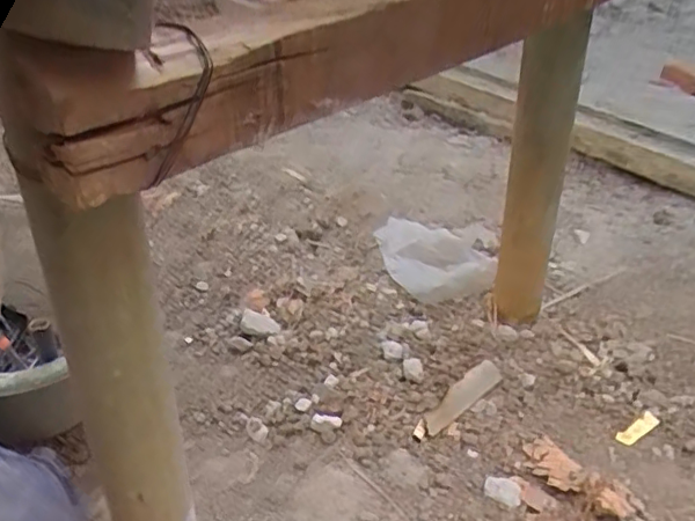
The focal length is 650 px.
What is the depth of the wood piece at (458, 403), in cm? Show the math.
Edges: (425, 426), (497, 366)
True span ≈ 10.1 cm
Apparent span = √((497 − 425)² + (426 − 366)²) = 94 px
Depth = focal length × true span ÷ apparent span = 650 × 10.1 ÷ 94 = 69.8 cm
